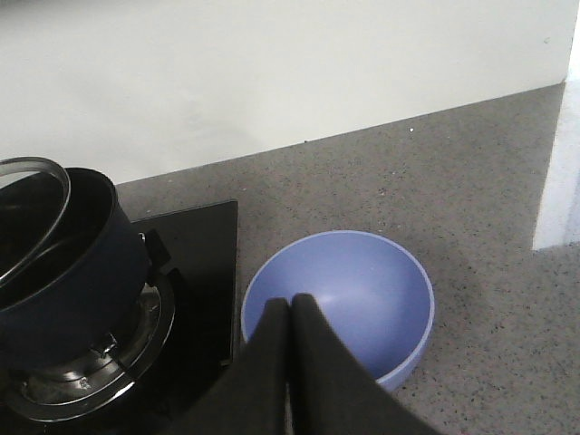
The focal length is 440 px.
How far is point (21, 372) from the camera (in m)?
0.429
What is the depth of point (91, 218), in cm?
37.5
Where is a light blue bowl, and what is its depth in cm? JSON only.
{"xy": [372, 289], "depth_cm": 40.3}
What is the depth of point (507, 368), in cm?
35.0
